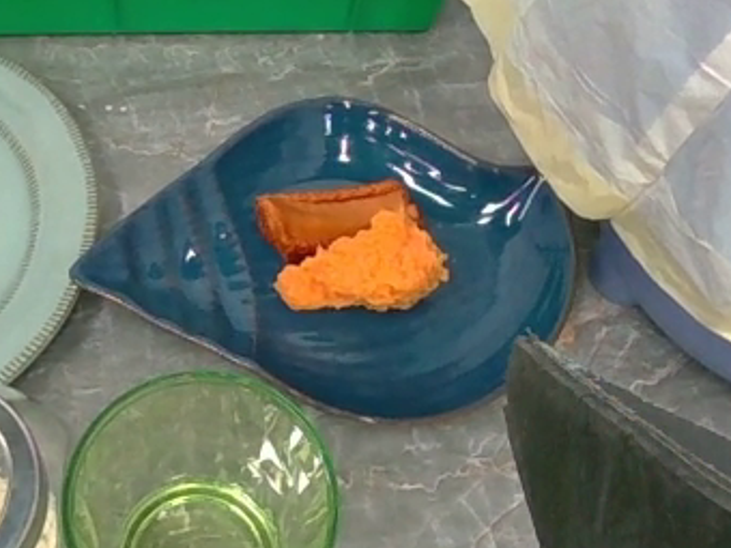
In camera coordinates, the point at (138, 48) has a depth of 18.7 inches.
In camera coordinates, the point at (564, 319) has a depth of 15.7 inches.
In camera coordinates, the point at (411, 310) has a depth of 16.0 inches.
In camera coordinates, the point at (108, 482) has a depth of 12.2 inches.
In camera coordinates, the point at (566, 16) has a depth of 12.5 inches.
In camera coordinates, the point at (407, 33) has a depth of 20.1 inches.
